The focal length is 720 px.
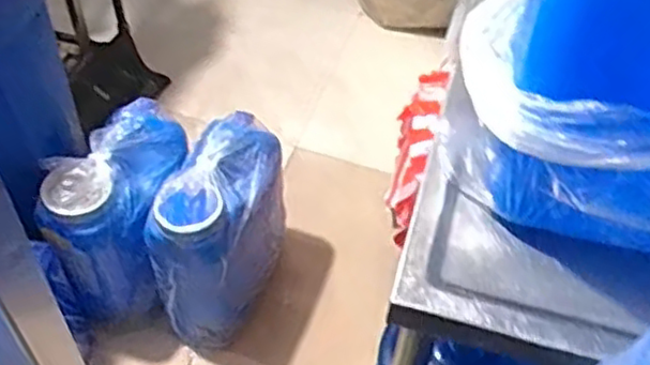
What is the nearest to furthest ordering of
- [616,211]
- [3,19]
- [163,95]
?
[616,211] < [3,19] < [163,95]

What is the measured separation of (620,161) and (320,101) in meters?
1.541

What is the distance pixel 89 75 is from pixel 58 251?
0.870 m

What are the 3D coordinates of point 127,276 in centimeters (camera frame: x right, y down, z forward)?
(-38.6, 18.5, 140.9)

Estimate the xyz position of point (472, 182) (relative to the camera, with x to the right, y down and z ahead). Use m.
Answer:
(0.141, 0.000, 0.685)

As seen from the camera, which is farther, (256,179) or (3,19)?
(256,179)

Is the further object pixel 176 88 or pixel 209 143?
pixel 176 88

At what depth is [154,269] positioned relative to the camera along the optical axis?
1370 mm

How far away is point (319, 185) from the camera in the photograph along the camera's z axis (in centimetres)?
183.7

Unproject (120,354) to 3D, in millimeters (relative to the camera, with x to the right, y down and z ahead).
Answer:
(-420, 354, 1474)

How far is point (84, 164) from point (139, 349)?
43.1 centimetres

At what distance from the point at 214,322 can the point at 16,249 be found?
0.831m

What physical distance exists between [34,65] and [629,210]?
39.87 inches

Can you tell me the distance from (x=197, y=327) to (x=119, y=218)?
0.329 m

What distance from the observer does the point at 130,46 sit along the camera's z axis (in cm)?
203.3

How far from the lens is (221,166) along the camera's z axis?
134.5 cm

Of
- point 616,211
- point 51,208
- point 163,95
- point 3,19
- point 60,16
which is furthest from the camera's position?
point 163,95

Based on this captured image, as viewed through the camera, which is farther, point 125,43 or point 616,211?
point 125,43

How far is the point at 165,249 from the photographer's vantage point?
1298mm

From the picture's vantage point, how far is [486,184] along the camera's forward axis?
67.3cm

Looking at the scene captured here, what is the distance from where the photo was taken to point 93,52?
2.016 metres

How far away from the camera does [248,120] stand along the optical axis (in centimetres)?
139.2

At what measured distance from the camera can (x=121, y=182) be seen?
4.311 ft
